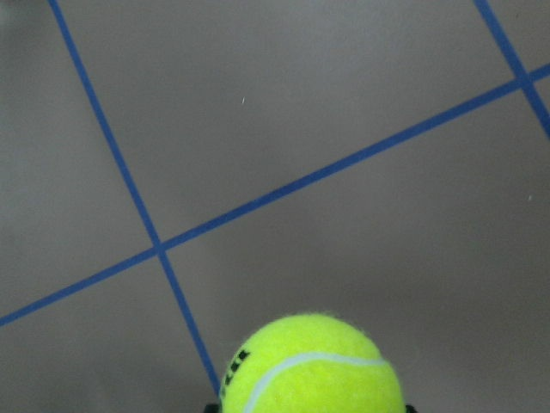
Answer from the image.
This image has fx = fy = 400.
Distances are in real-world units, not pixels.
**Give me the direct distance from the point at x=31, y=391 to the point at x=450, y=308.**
Looks like 48.6 centimeters.

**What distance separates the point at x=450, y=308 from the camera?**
Depth: 36.6 centimeters.

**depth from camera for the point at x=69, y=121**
46.2 centimeters or so.

